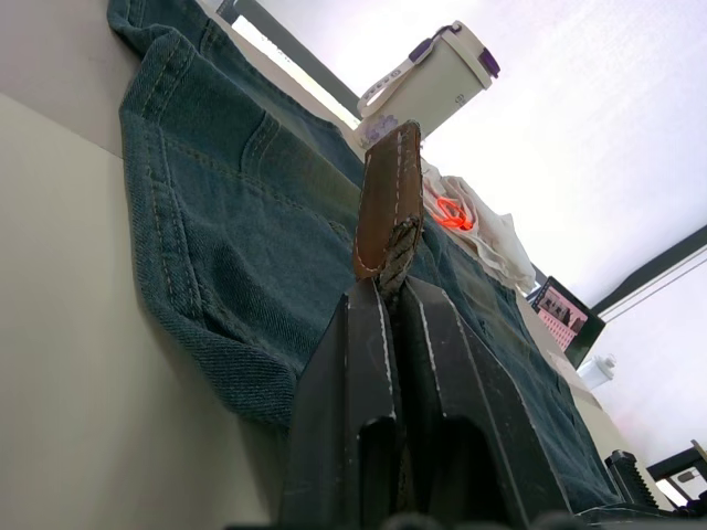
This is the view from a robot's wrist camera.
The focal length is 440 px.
farther of pixel <107, 420> and pixel <433, 235>: pixel <433, 235>
depth of pixel <485, 374>: 6.6 cm
larger camera distance pixel <133, 133> or pixel <250, 305>: pixel <133, 133>
range pixel <485, 374> to pixel <250, 305>: 12.4 cm
nearer the camera, pixel <270, 466> or pixel <413, 283>: pixel <413, 283>
distance from pixel <270, 466> to pixel <133, 133>: 16.1 cm
pixel <107, 420> / pixel <433, 235> distance: 38.3 cm
